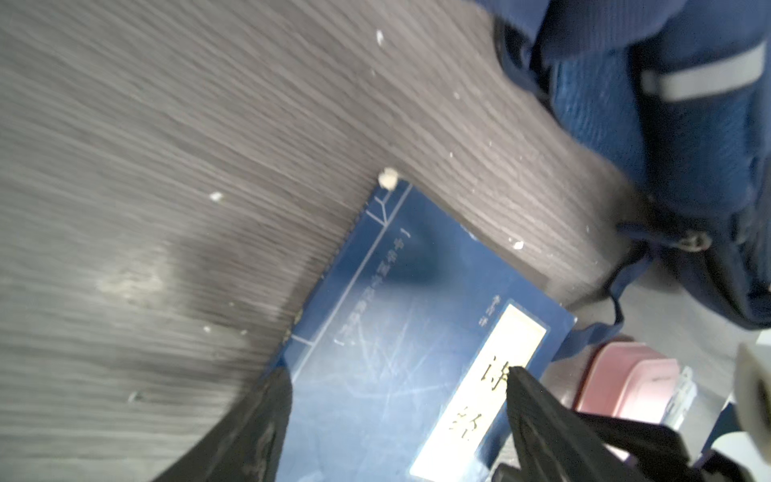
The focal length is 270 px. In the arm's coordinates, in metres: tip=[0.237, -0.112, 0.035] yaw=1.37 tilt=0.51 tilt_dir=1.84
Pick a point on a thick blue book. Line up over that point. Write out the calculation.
Thick blue book: pixel (419, 320)
Going straight down, the gripper lands at: (372, 355)
Gap right in the image ≈ 0.022 m
Gap up in the image ≈ 0.009 m
Image right, in the arm's axes = (cos(yaw), sin(yaw)) = (cos(1.37), sin(1.37)) = (0.199, 0.980)
Image up, in the arm's axes = (-sin(yaw), cos(yaw)) = (-0.980, 0.199)
Move = gap right × image right + gap up × image up = 0.022 × (0.199, 0.980) + 0.009 × (-0.980, 0.199) = (-0.004, 0.023) m
Goal = tip + move = (0.237, -0.112) + (-0.004, 0.023) = (0.233, -0.089) m
Distance to move = √((-0.004)² + 0.023²) = 0.023 m
Already lined up (within 0.02 m)? 0.023 ≥ 0.02, so no
